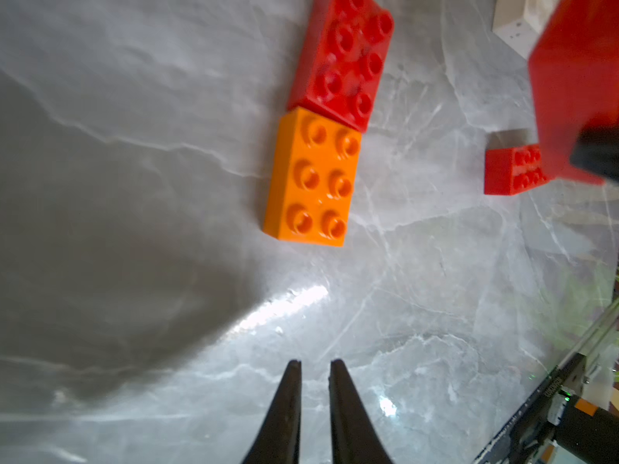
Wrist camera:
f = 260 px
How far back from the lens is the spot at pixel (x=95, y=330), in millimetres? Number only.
93
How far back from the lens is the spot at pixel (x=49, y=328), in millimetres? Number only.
87
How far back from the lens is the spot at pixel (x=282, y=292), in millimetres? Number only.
127
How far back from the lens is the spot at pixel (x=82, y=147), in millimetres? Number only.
84
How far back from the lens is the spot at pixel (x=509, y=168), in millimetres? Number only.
182
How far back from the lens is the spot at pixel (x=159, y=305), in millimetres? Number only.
102
